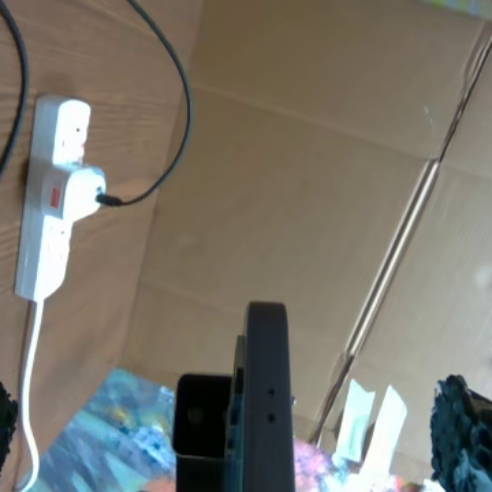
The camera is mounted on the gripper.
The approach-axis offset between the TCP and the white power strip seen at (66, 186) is 30.3 cm.
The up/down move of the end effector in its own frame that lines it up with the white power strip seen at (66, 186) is 5.2 cm down.
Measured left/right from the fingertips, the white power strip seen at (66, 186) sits 14.4 cm to the left.
